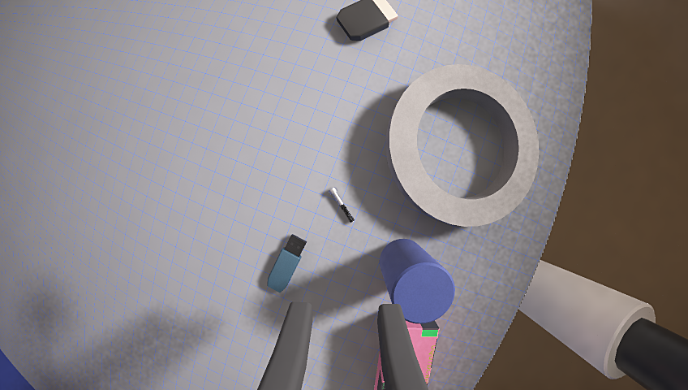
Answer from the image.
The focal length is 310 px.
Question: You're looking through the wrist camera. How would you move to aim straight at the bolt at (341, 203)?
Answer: 4 mm left; 6 mm up

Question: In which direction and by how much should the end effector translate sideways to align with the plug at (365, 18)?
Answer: 13 mm right

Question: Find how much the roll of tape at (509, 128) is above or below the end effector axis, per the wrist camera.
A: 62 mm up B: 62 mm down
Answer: A

